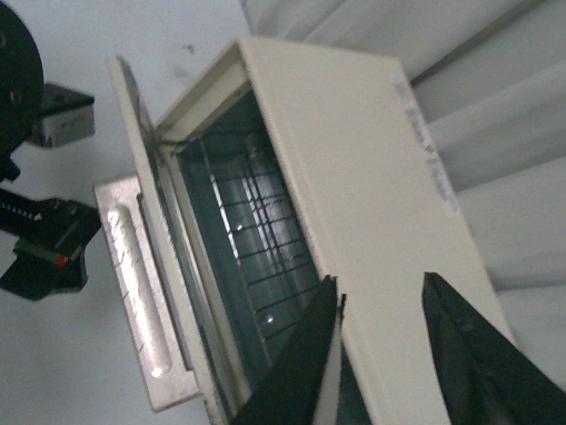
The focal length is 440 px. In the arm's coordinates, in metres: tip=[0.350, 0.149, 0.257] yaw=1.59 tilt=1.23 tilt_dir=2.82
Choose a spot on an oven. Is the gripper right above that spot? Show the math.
Oven: pixel (350, 155)
Going straight down, the gripper lands at: (2, 400)
Error right in the picture ≈ 0.129 m
Error up in the picture ≈ 0.167 m
Picture right, in the arm's axes = (cos(yaw), sin(yaw)) = (cos(1.59), sin(1.59)) = (-0.019, 1.000)
Picture up, in the arm's axes = (-sin(yaw), cos(yaw)) = (-1.000, -0.019)
Move = error right × picture right + error up × picture up = 0.129 × (-0.019, 1.000) + 0.167 × (-1.000, -0.019) = (-0.169, 0.126) m
New position = tip + move = (0.350, 0.149) + (-0.169, 0.126) = (0.181, 0.275) m
Distance to move = √((-0.169)² + 0.126²) = 0.211 m
Lined up (within 0.02 m)? 0.211 ≥ 0.02, so no
